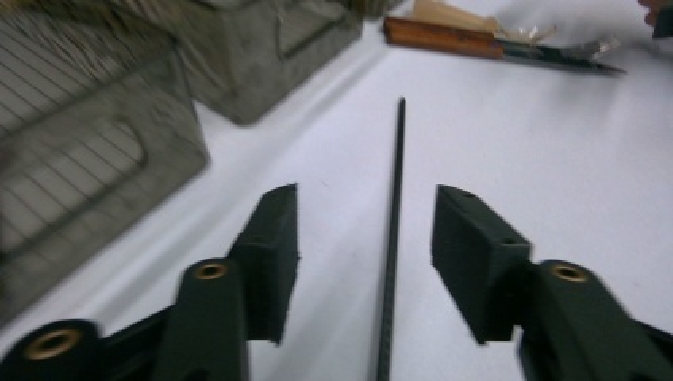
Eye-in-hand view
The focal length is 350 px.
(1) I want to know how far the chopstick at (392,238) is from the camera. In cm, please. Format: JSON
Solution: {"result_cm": 18.6}
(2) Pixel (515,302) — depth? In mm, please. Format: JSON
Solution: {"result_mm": 73}
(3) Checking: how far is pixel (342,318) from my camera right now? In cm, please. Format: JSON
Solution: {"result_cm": 16.1}
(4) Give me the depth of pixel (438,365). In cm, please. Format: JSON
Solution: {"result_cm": 15.2}
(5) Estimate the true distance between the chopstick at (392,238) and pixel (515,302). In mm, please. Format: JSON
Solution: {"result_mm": 113}
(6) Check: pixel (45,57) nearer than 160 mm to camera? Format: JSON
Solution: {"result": false}
